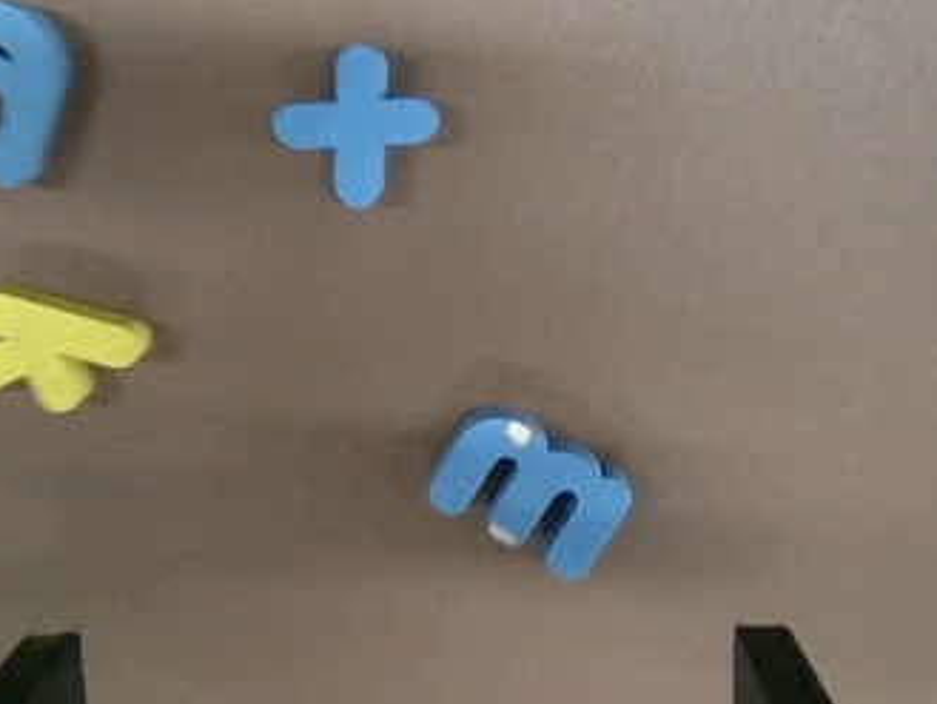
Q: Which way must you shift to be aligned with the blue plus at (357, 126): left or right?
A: left
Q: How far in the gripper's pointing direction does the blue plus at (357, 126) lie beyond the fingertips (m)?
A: roughly 0.05 meters
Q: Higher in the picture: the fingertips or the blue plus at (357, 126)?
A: the blue plus at (357, 126)
